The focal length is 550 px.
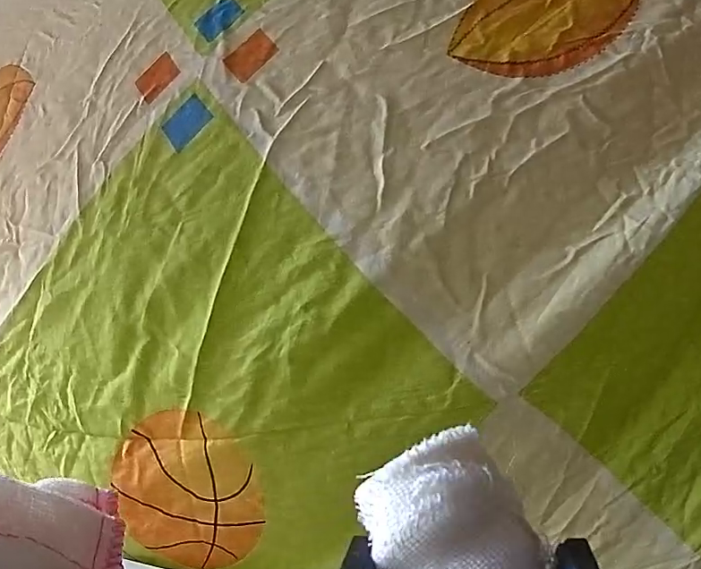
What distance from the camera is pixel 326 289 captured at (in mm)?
378

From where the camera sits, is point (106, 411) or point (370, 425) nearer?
point (370, 425)

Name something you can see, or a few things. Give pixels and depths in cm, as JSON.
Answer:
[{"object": "creased sheet", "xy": [423, 225], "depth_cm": 36.7}]

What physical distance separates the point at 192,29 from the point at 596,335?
1.374 feet

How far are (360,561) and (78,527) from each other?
13.9 centimetres

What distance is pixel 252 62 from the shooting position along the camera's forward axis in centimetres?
41.9

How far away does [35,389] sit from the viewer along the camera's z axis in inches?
17.72

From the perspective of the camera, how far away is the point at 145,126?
1.441 feet

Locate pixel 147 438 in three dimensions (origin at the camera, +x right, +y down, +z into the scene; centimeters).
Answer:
(-16.8, 11.4, 41.3)

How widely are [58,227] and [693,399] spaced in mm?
545

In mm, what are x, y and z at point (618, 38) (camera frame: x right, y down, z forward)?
(184, -197, 350)

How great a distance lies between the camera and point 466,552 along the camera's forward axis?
95 millimetres

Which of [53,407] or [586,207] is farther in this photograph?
[53,407]

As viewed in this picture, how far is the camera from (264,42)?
41.9 cm

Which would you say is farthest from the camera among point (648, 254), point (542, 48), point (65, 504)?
point (542, 48)

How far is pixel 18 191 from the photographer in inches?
18.87

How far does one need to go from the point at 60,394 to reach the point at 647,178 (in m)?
0.502

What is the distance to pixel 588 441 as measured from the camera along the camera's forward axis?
1.150 feet
